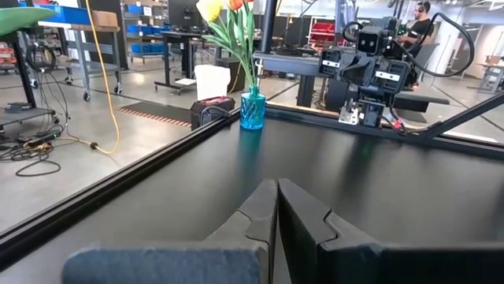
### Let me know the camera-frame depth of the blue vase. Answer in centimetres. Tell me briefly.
Roughly 64.4 centimeters from the viewpoint.

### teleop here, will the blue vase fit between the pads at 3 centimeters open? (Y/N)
N.

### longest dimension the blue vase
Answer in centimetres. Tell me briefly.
around 10.8 centimeters

